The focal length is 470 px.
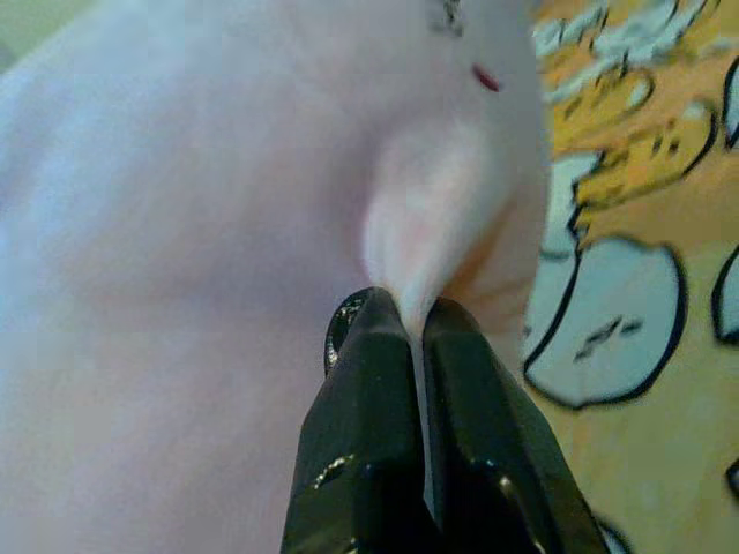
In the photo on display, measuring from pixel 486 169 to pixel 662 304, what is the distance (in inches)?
10.26

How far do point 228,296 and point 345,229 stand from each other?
30mm

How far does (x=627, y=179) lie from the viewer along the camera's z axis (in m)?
0.42

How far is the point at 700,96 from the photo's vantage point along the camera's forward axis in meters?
0.45

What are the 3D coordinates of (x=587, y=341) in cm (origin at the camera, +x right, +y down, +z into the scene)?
(14.3, 4.4, 30.9)

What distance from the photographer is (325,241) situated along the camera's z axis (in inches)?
4.16

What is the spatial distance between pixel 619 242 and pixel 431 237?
1.076ft

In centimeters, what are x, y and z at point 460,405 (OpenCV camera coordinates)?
(1.2, 1.8, 6.3)

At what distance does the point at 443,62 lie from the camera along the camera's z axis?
4.58 inches

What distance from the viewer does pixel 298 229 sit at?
10.5 centimetres

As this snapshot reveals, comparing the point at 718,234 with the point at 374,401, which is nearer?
the point at 374,401

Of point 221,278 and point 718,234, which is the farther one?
point 718,234

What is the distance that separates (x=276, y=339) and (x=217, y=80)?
0.06 m

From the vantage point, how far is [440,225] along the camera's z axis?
94 millimetres

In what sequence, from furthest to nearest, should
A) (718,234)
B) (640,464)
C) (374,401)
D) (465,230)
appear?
(718,234) > (640,464) > (465,230) > (374,401)

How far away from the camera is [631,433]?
0.820ft

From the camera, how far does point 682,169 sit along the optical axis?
392 mm

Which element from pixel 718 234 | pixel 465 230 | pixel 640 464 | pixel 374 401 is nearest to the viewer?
pixel 374 401

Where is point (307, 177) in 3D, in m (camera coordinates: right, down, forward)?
(-0.014, -0.022, 0.108)

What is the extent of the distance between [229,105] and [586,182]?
1.390ft

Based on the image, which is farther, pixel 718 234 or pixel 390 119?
pixel 718 234

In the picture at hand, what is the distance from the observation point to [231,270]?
4.09 inches
